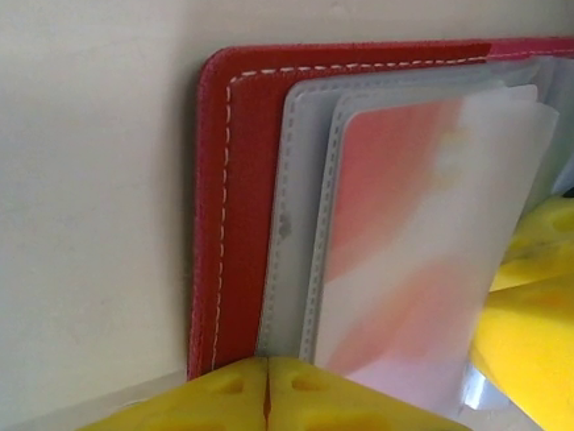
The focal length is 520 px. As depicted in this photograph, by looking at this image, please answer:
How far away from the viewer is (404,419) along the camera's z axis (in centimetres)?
7.0

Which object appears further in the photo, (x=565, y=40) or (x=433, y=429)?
(x=565, y=40)

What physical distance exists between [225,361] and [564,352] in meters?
0.06

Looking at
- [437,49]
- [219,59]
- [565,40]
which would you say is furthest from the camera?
[565,40]

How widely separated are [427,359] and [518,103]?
60 millimetres

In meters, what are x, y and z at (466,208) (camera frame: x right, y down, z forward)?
(0.036, -0.001, 0.106)

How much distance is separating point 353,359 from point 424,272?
0.02 meters

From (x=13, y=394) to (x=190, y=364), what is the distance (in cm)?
2.7

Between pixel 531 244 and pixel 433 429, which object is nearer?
pixel 433 429

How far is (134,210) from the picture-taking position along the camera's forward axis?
70 mm

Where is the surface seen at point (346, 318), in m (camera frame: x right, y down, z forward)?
(0.011, 0.019, 0.098)

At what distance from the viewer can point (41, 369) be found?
0.235 feet

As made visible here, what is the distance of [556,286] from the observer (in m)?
0.10

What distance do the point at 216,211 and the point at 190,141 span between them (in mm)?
11

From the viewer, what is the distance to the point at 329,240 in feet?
0.28

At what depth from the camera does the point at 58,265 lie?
67 mm

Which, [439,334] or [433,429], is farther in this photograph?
[439,334]

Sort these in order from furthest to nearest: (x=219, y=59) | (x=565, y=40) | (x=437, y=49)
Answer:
(x=565, y=40) > (x=437, y=49) > (x=219, y=59)

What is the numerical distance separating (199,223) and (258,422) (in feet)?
0.09

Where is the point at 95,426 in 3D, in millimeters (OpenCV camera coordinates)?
(-25, 27, 67)

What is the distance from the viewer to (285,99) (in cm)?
7.2

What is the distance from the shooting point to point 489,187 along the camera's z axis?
0.11 meters

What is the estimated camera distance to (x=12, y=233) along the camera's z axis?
0.06m
